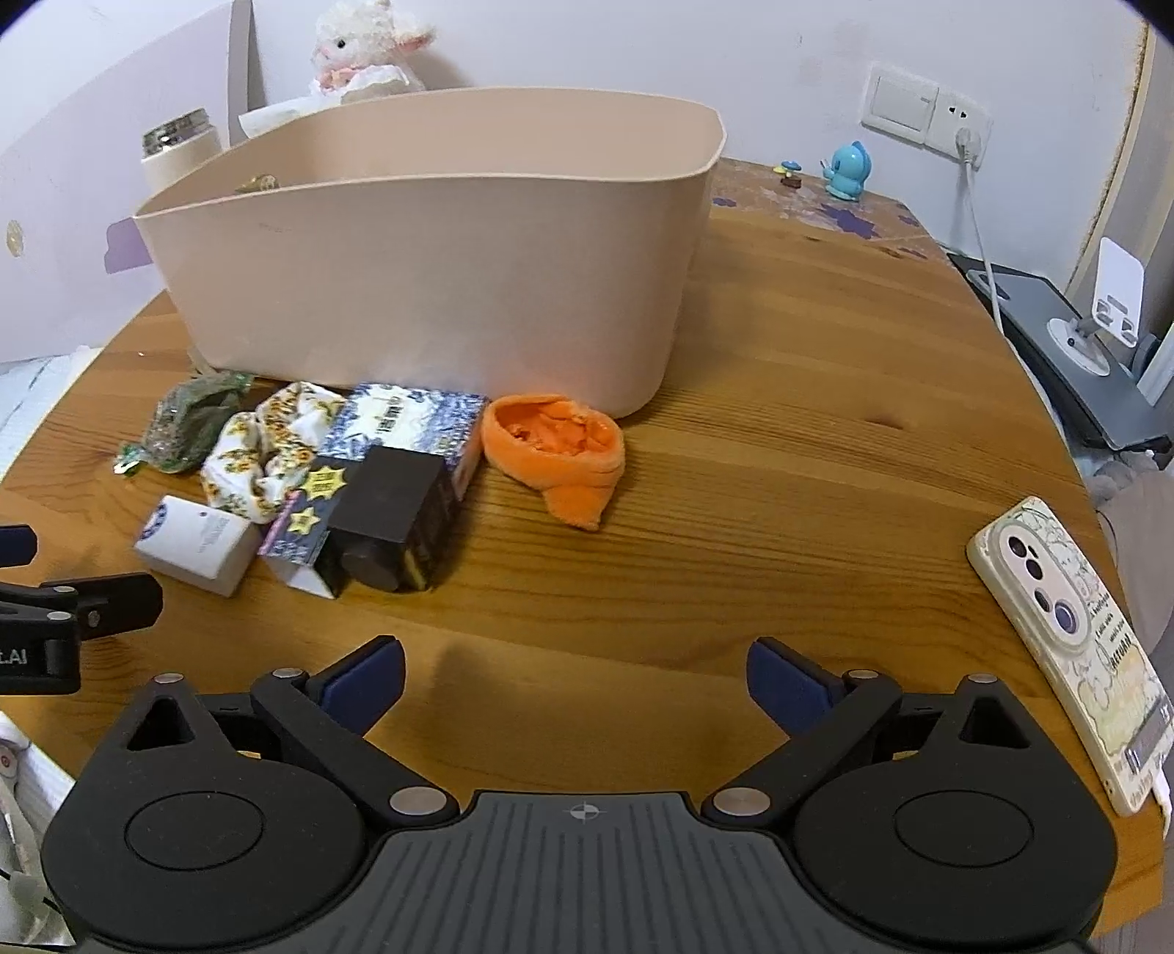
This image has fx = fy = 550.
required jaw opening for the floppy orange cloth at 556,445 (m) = 0.06
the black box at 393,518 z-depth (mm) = 174
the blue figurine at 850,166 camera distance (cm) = 46
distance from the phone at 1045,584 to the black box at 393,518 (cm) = 27
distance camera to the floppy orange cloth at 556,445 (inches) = 8
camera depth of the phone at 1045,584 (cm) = 18
